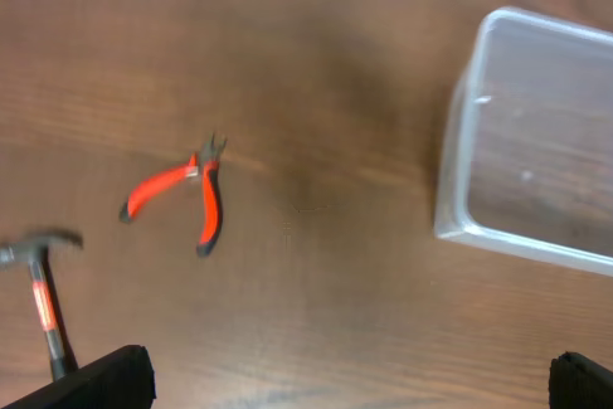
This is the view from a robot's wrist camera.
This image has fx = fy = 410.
How far to go forward till I'm level with the pliers?
Approx. 11.2 inches.
How far to go forward till I'm level with the hammer?
Approx. 8.6 inches.
Quick one: is the hammer leftward of the tool tip? True or false?
True.
What's the sideways correction so the jaws line up with the pliers?
Left 5.4 inches.
